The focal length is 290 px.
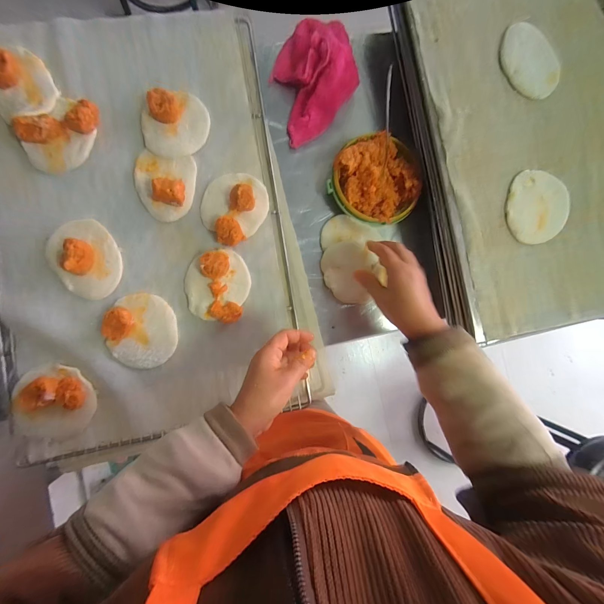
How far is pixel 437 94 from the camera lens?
1.308 ft

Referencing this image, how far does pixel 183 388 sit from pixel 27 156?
1.261 feet

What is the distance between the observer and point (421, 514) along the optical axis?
0.19 meters

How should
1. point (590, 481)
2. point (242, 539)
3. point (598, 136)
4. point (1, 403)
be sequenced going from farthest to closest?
point (598, 136)
point (1, 403)
point (590, 481)
point (242, 539)

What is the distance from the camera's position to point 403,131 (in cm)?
49.8

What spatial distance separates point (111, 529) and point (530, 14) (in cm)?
77.7

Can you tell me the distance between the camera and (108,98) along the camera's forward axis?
1.332 feet

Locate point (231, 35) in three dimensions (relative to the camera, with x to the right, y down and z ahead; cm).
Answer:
(-10.7, -40.4, 43.5)

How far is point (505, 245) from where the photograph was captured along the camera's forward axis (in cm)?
40.5

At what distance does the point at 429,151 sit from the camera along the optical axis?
42.3 cm

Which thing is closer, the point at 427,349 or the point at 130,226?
the point at 427,349

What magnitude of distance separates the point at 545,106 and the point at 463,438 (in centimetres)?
47.9

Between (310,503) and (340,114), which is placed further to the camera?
(340,114)

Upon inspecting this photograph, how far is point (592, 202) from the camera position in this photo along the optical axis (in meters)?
0.42

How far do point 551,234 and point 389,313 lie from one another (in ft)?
0.89

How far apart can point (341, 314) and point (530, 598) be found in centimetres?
34.2

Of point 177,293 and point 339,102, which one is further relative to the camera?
point 339,102

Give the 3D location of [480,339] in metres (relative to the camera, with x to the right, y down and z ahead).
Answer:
(0.247, 0.052, 0.396)

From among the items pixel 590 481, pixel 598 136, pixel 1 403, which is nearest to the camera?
pixel 590 481

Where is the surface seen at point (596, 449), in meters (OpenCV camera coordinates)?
(0.675, 0.337, 0.657)

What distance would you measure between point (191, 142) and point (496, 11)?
1.585 ft

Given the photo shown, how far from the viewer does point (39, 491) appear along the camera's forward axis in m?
0.41

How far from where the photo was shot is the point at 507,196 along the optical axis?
0.41m
